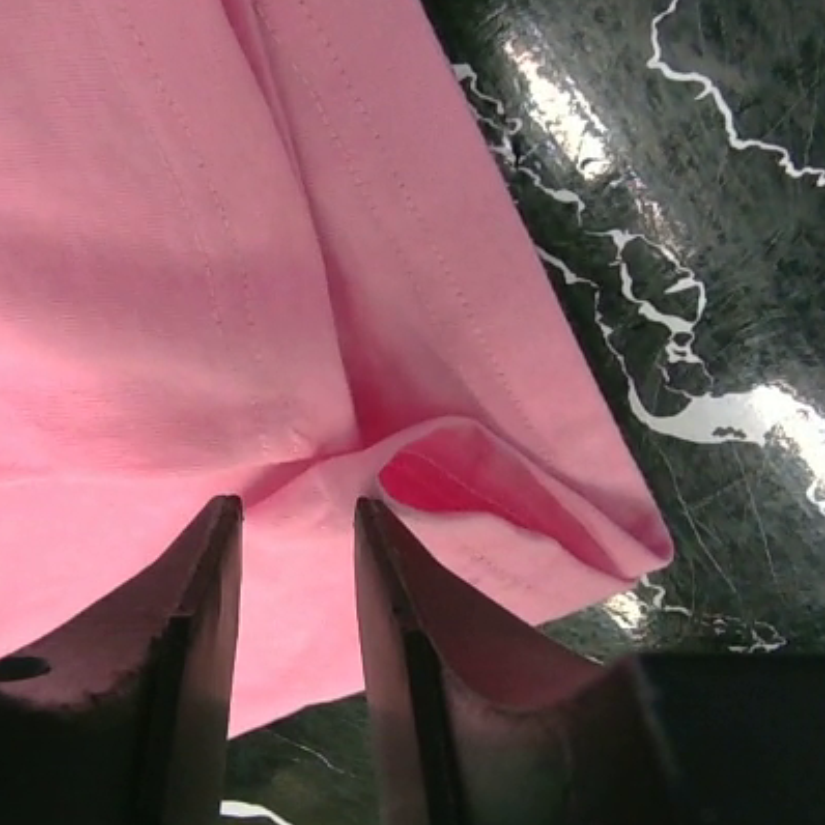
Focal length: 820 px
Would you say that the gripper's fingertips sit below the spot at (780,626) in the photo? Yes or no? No.
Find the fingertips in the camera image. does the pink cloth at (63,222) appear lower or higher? Higher.
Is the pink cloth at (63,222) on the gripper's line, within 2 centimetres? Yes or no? No.
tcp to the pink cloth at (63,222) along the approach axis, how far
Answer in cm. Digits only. 3.9
